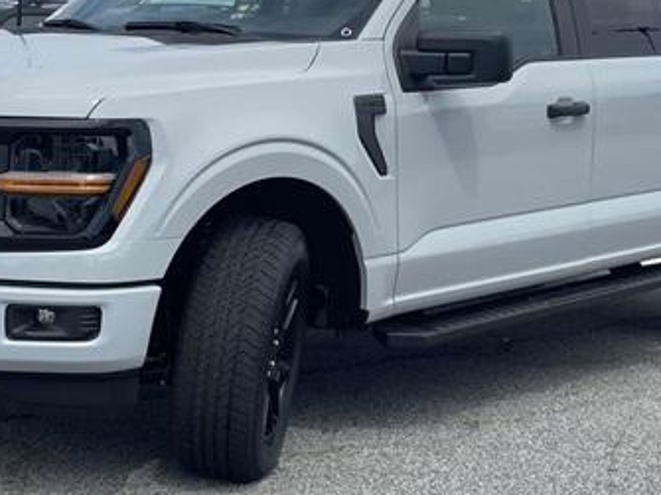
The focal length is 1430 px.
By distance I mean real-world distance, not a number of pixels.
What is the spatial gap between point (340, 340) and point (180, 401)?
245cm

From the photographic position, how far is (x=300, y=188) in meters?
4.84

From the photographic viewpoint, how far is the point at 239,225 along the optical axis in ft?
15.2

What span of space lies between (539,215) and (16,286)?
236cm

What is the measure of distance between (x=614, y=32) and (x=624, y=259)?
100cm

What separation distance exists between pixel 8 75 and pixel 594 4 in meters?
2.94

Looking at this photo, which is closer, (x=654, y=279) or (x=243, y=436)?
(x=243, y=436)

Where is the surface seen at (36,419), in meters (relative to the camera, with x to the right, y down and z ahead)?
(-1.10, 0.64, 5.34)

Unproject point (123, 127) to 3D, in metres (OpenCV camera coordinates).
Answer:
(-0.62, -0.36, 4.21)

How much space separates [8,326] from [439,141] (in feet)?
5.88

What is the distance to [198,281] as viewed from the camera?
4.49 m

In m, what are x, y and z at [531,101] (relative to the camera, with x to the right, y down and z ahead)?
(0.79, -0.57, 5.62)

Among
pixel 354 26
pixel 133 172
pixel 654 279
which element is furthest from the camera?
pixel 654 279

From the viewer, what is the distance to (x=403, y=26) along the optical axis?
5.19m

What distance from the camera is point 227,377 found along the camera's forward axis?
14.6ft

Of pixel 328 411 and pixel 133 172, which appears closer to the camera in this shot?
pixel 133 172

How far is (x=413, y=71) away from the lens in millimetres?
5091

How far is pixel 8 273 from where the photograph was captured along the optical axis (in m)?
4.19

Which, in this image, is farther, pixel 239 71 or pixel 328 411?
pixel 328 411

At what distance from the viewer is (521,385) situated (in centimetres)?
623

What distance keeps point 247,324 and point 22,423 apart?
4.17 feet

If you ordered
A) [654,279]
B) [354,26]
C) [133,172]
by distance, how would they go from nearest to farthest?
1. [133,172]
2. [354,26]
3. [654,279]

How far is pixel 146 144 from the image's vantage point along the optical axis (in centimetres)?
425
